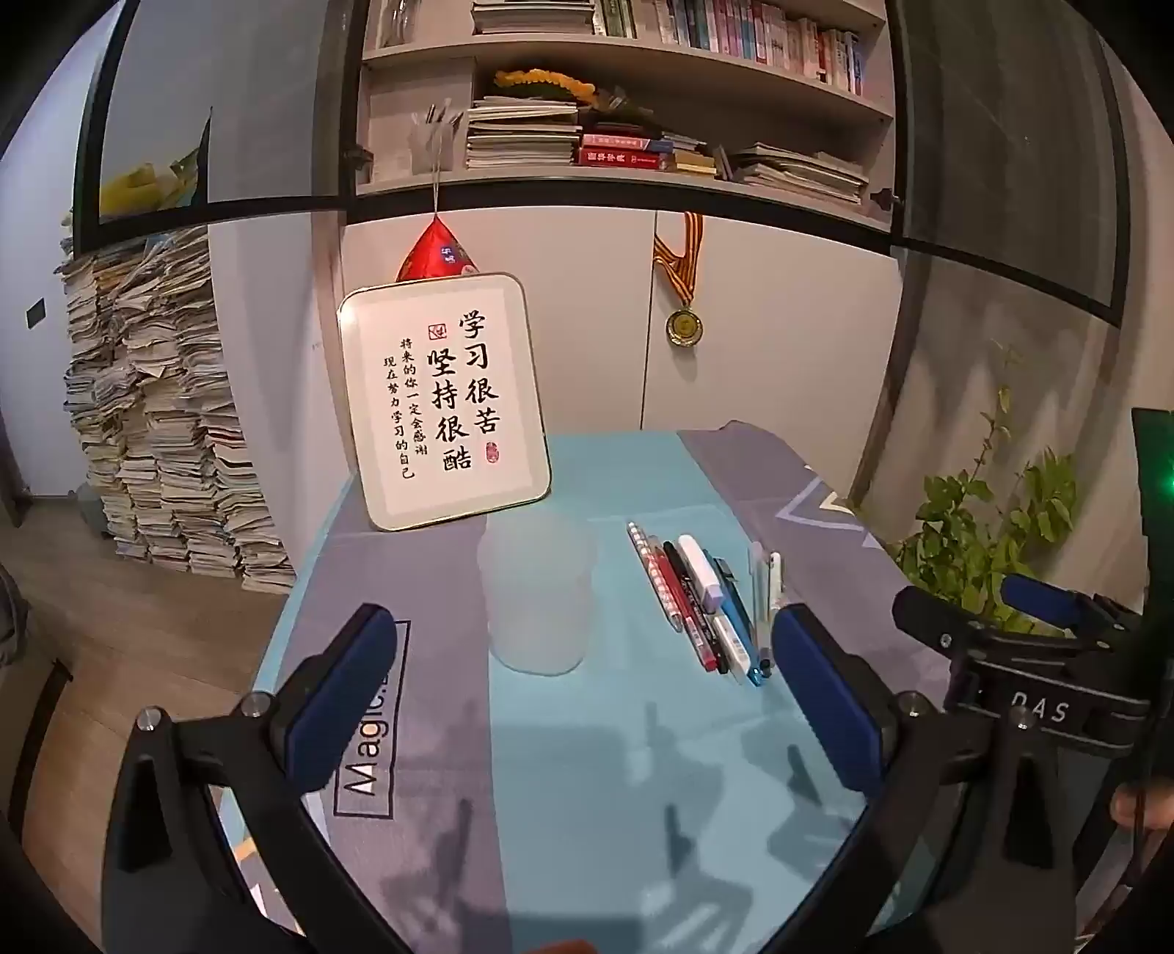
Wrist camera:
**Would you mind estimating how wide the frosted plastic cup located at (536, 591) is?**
6.5 cm

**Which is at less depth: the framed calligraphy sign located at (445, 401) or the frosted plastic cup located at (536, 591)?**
The frosted plastic cup

